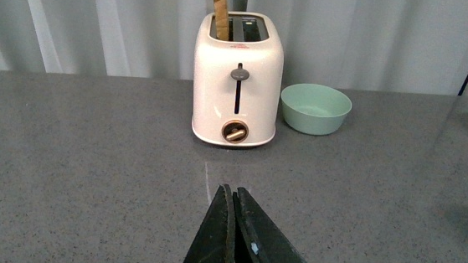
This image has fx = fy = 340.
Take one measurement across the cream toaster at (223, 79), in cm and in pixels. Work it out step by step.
Physical size ≈ 12.3 cm
Opposite edges: (193, 78), (280, 81)
Size in pixels = sqrt((280 - 193)^2 + (81 - 78)^2) = 87 px
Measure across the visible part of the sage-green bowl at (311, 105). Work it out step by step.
Physical size ≈ 11.4 cm
Opposite edges: (283, 109), (350, 109)
Size in pixels = 350 - 283 = 67 px
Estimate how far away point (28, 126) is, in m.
0.590
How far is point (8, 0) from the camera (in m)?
0.710
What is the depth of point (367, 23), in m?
0.651
